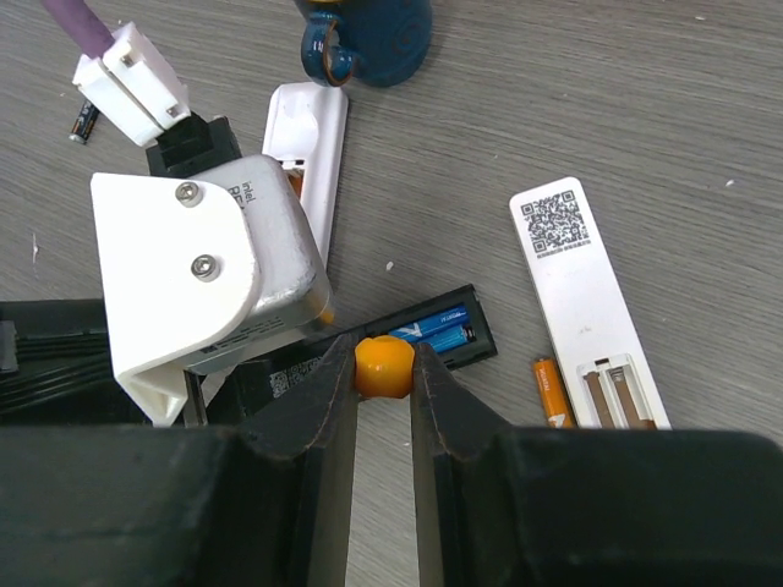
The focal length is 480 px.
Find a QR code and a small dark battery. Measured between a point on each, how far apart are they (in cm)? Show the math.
QR code: pixel (556, 223), depth: about 22.8 cm
Small dark battery: pixel (86, 116), depth: about 35.4 cm
Offset in the image plane: about 32.2 cm
Depth offset = 35.4 - 22.8 = 12.6 cm
Total distance = sqrt(offset in the image plane^2 + depth offset^2) = sqrt(32.2^2 + 12.6^2) = 34.6 cm
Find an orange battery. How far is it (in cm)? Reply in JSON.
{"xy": [545, 367], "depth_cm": 22.8}
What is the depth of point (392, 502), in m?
0.25
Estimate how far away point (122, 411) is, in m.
0.15
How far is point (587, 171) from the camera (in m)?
0.25
